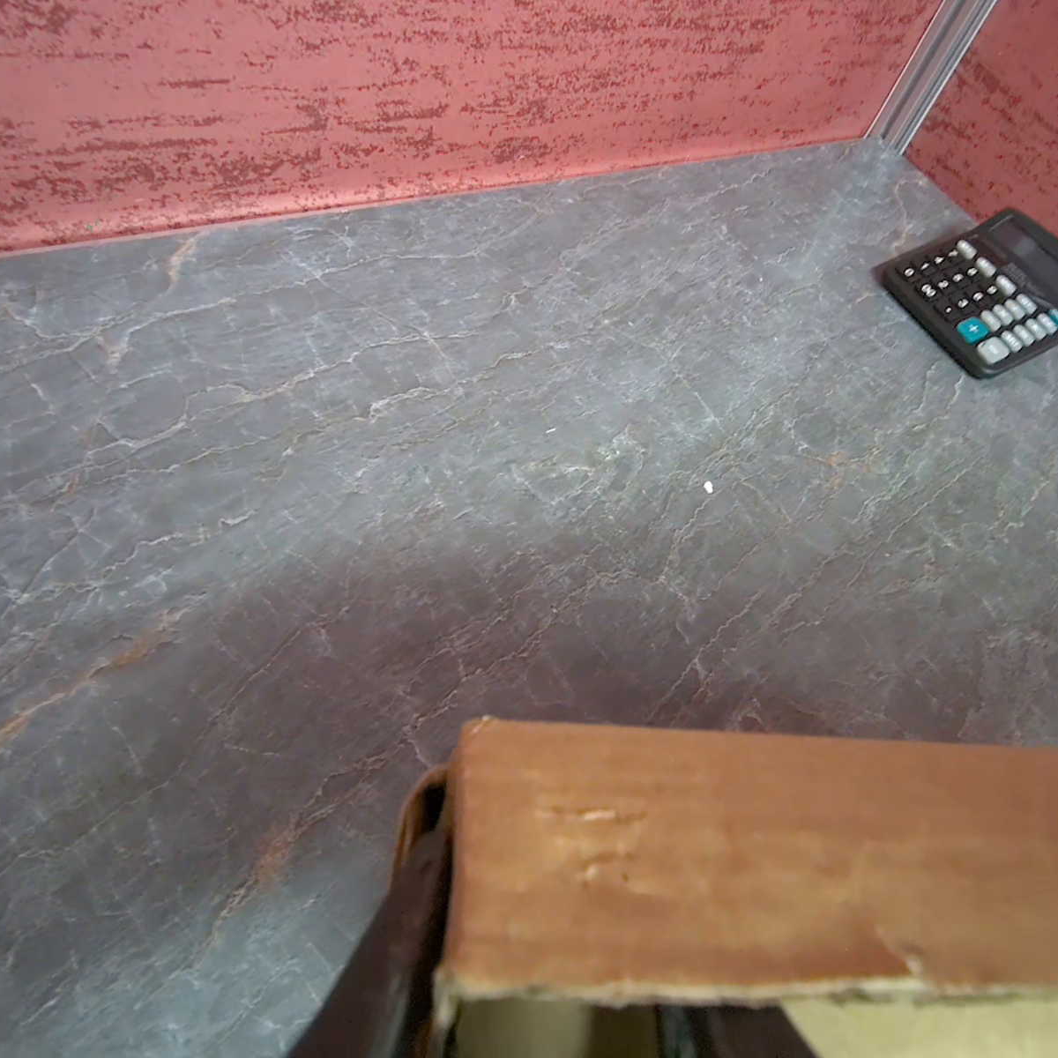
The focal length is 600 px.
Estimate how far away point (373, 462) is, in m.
0.32
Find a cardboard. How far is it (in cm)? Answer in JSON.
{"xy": [676, 865], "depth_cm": 8.7}
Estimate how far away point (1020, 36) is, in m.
0.56
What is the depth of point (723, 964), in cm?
6.6
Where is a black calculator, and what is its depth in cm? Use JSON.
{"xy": [1000, 292], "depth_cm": 47.8}
